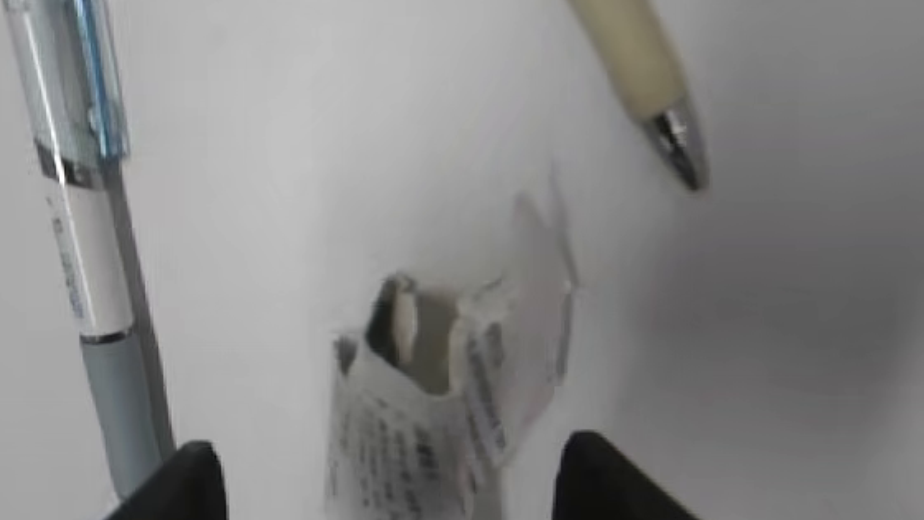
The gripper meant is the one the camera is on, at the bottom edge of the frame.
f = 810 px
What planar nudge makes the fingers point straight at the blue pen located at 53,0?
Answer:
Move 2.3 inches to the left and 2.6 inches up to align with the blue pen located at 53,0.
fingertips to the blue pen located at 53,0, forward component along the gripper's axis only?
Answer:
2.3 inches or so.
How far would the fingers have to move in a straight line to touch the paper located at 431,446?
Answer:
It measures 0.4 inches.
